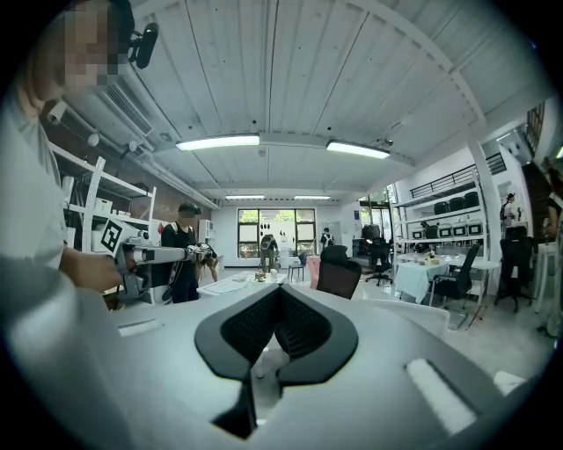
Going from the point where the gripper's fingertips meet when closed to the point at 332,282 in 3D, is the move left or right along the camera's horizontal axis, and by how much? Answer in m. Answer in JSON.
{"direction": "right", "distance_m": 0.467}

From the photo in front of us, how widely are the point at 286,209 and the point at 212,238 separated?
3099 millimetres

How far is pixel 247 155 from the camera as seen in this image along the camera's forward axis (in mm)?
2520

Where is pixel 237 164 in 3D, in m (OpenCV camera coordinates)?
(-1.009, -1.269, 2.852)

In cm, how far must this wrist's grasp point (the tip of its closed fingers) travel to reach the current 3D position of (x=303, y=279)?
404.2

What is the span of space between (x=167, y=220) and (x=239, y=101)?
3.070 metres

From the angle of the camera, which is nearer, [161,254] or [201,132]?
[161,254]

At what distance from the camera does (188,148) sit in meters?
1.559

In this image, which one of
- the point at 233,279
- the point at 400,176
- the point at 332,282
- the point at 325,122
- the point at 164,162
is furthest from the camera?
the point at 400,176

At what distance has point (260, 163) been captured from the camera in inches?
111.98

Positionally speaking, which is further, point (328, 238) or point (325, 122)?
point (328, 238)

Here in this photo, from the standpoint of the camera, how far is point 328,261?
47.30 inches

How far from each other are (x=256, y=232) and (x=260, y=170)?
8.804ft

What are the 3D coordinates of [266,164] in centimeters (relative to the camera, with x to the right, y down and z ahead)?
(-33.8, -126.4, 290.8)

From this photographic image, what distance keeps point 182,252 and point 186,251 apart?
1.1cm

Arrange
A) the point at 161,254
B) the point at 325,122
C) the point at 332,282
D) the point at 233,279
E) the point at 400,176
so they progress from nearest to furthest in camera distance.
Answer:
the point at 161,254 < the point at 332,282 < the point at 233,279 < the point at 325,122 < the point at 400,176

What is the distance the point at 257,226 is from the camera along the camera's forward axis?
203.26 inches

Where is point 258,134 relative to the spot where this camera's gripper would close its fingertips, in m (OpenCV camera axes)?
(-0.298, -1.156, 1.433)

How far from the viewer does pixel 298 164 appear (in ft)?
9.608

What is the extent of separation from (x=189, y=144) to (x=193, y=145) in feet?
0.206

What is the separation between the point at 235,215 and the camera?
16.881ft

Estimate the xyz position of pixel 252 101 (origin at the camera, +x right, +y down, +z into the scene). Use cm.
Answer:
(-36.6, -150.7, 133.7)

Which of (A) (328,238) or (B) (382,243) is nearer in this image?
(B) (382,243)

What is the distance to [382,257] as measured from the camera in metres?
2.598

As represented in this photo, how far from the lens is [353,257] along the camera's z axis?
515.7cm

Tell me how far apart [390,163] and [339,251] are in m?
3.003

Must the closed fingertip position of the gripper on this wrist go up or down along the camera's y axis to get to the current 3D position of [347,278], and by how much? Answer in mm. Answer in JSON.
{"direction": "down", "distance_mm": 418}
